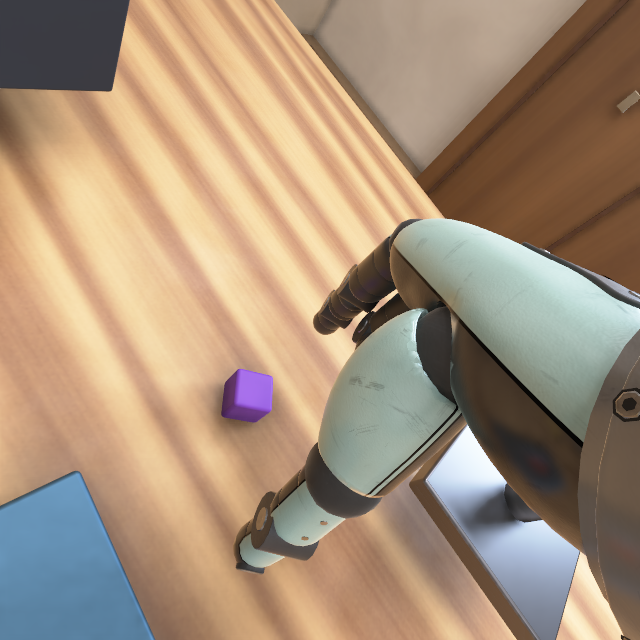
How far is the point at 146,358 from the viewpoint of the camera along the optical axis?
0.679 ft

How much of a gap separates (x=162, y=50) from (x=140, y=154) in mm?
126

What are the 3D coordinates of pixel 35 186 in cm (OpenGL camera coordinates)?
(-14.9, 7.0, -22.0)

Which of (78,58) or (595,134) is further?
(595,134)

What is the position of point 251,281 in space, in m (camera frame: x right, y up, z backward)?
(-0.043, 0.024, -0.267)

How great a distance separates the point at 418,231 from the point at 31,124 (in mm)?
239

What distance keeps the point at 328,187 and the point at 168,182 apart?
0.470ft

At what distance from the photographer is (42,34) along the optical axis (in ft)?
0.573

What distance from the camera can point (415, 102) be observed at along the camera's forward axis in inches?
75.12

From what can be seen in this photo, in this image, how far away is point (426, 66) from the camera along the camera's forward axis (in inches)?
71.85

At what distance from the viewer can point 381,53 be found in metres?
1.928

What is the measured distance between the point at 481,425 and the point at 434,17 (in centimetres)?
214.2

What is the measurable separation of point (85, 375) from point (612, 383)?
7.75 inches

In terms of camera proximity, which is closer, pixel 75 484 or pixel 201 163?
pixel 75 484

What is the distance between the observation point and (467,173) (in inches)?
69.16

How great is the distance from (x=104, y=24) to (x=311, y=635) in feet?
0.937

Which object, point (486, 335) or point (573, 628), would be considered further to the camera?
point (573, 628)

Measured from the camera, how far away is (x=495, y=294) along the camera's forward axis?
78mm

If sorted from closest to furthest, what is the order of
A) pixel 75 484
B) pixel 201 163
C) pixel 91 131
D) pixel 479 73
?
pixel 75 484, pixel 91 131, pixel 201 163, pixel 479 73

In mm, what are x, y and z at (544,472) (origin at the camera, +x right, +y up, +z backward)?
(33, -22, -61)

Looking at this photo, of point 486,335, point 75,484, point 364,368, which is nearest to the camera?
point 486,335

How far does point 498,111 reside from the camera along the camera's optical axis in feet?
5.267

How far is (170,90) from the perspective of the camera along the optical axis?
0.315m
